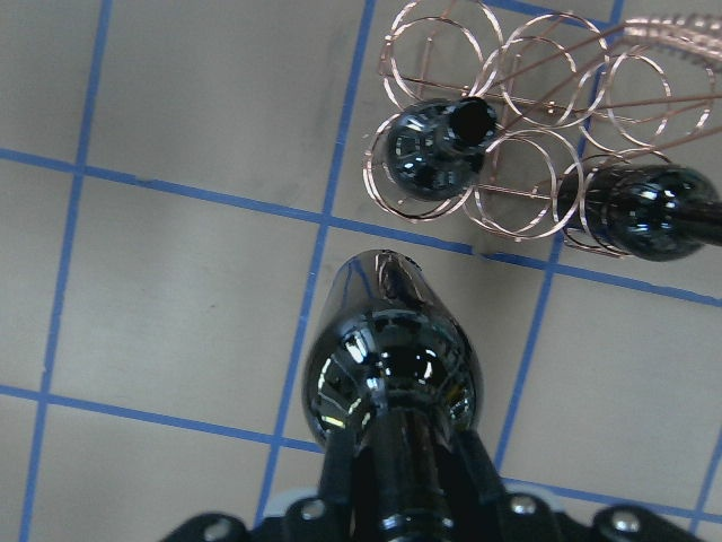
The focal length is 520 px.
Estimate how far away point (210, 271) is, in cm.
52.3
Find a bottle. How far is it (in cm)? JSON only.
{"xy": [440, 138], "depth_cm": 28.9}
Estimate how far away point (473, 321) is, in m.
0.538
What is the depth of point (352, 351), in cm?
18.6
